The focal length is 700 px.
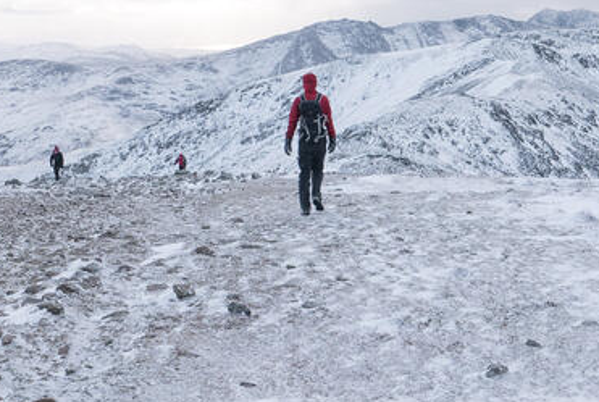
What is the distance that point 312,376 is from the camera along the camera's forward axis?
7.10 metres

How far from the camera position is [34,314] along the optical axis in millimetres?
8657

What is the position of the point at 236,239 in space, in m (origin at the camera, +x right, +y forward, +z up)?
(-1.06, 12.01, -0.66)

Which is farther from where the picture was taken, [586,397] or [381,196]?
[381,196]

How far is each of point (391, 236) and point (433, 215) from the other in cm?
174

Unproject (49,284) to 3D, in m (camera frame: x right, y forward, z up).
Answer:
(-3.37, 9.66, -1.13)

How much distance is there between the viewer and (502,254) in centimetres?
1064

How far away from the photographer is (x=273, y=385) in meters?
6.95

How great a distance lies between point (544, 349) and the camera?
293 inches

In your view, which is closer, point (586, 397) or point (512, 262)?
point (586, 397)

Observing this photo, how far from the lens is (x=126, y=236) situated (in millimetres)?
12243

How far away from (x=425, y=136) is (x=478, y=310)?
105ft

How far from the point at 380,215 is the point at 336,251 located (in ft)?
8.24

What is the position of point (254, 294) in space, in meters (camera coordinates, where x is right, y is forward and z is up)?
(-0.59, 9.44, -1.25)

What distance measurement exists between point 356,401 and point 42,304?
4435mm

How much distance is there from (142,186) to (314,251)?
779 cm

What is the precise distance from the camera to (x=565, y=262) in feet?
33.3

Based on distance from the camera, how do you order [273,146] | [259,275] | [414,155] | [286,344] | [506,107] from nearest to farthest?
[286,344] < [259,275] < [414,155] < [506,107] < [273,146]

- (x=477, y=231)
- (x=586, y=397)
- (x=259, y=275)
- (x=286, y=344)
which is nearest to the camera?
(x=586, y=397)

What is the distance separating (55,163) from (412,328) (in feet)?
89.9

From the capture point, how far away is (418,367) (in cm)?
721

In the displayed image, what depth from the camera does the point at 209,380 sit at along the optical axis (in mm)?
7146

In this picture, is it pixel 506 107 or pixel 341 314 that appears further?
pixel 506 107
